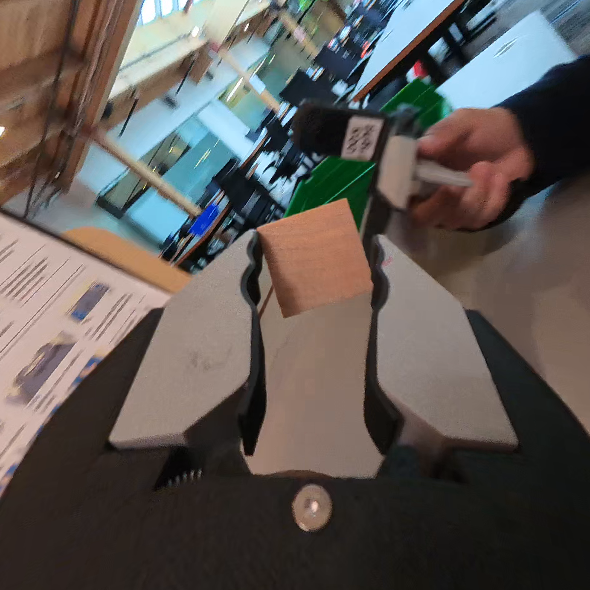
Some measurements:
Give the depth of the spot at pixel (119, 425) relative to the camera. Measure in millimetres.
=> Looks like 69mm.
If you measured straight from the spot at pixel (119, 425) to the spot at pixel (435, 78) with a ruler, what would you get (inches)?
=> It's about 77.7in.
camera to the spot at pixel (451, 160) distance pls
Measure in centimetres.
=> Maybe 26.0cm.
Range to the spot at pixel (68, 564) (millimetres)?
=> The depth is 49mm.
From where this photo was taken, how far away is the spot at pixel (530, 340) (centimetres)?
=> 23.8cm or so.
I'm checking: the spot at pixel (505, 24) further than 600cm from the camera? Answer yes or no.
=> No.
